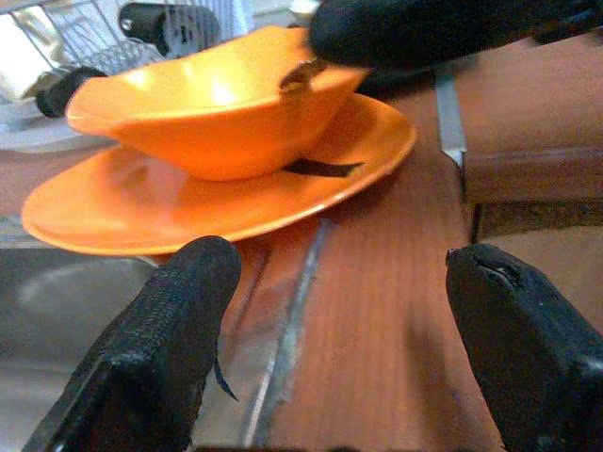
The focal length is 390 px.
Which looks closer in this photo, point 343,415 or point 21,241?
point 343,415

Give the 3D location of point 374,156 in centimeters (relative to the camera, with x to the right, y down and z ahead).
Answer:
(3.7, -3.7, 20.3)

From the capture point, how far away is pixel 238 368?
5.26 inches

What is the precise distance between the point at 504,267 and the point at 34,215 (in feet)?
0.746

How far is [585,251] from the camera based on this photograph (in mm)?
264

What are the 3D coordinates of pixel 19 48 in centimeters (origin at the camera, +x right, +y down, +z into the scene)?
(-30.3, -19.1, 40.4)

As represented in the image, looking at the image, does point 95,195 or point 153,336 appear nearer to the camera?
point 153,336

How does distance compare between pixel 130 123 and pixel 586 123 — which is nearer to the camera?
pixel 130 123

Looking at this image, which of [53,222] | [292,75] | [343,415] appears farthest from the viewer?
[53,222]

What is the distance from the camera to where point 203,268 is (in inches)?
3.21

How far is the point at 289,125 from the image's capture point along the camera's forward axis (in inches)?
7.05

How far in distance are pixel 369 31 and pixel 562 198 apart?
181mm

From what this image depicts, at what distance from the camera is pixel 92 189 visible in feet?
0.768

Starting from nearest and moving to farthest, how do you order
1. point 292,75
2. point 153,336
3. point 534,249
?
point 153,336
point 292,75
point 534,249

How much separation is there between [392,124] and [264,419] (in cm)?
17.3

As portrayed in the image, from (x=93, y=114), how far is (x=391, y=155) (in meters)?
0.175

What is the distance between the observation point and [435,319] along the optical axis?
138 mm

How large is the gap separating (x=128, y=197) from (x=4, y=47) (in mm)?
320

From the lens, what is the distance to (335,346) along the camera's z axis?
0.137 metres

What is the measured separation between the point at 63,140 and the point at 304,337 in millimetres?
326

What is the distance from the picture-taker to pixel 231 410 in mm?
122

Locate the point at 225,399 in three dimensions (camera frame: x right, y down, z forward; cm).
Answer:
(-2.6, 5.7, 12.5)

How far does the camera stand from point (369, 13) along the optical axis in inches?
4.04
